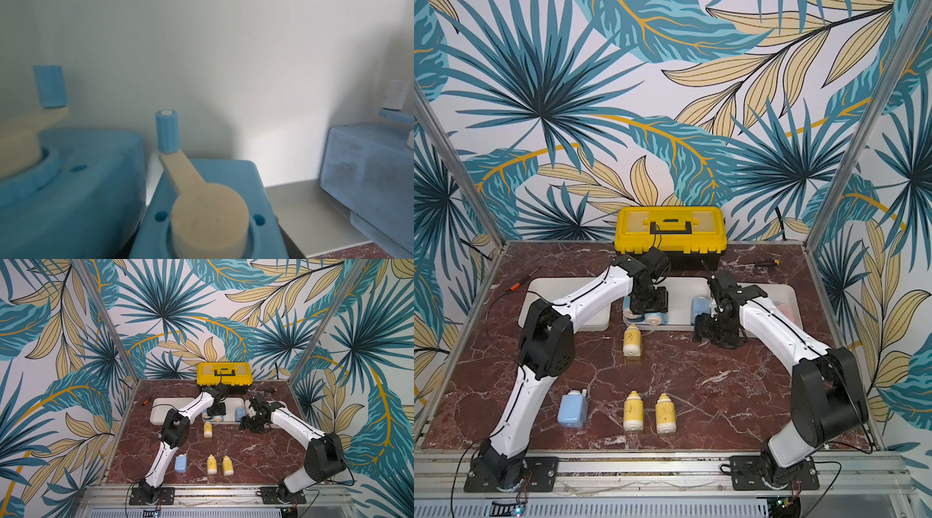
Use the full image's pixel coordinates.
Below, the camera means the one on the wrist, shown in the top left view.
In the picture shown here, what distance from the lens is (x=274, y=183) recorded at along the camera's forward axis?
15.4 cm

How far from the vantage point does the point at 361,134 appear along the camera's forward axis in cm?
12.8

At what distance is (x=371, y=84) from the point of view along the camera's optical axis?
0.143 m

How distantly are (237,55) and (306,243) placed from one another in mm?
135

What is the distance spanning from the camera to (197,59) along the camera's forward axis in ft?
0.367

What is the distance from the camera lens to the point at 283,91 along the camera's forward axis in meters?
0.129

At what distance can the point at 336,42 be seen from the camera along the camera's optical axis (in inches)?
4.95

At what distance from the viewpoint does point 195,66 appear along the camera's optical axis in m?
0.113

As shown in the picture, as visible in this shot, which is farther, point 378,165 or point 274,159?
point 274,159

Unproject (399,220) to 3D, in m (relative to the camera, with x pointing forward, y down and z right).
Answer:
(0.103, 0.048, 0.110)

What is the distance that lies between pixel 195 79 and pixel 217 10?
4.0 centimetres

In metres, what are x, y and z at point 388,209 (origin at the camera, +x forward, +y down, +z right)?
(0.108, 0.045, 0.109)

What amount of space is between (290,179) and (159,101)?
12.4 centimetres

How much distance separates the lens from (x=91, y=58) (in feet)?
0.332

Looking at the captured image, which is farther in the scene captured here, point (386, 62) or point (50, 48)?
point (386, 62)

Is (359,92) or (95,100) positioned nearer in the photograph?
(95,100)

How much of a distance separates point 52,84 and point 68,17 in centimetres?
3.6
